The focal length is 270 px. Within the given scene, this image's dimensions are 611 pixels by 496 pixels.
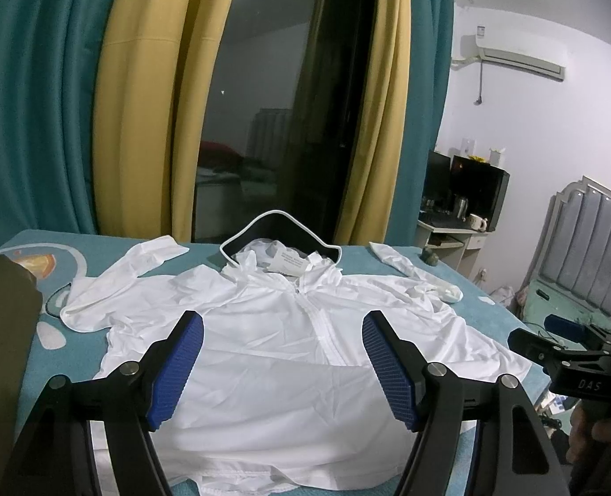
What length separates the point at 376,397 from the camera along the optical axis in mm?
277

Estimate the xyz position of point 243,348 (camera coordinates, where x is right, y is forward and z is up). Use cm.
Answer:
(-7.7, 31.8, -12.6)

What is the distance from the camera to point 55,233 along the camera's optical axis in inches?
16.84

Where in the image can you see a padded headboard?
(586, 253)

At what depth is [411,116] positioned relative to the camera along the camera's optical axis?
1.062 m

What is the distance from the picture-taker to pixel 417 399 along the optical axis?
6.6 cm

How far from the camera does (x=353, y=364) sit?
0.327 m

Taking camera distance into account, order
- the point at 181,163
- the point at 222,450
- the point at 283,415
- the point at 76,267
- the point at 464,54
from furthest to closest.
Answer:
the point at 464,54, the point at 181,163, the point at 76,267, the point at 283,415, the point at 222,450

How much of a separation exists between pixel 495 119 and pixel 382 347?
2438 mm

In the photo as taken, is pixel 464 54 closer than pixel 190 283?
No

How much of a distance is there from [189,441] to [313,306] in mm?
289

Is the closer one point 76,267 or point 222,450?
point 222,450

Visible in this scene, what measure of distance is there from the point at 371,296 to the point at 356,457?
1.080 feet

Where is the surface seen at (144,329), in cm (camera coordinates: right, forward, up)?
(-20.5, 29.4, -10.5)

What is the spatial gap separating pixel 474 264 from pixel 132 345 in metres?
2.185

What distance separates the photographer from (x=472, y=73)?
1711mm

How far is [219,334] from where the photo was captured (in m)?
0.331

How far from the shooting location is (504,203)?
1.660 metres

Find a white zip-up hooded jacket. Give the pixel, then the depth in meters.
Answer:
[278,350], 0.329 meters
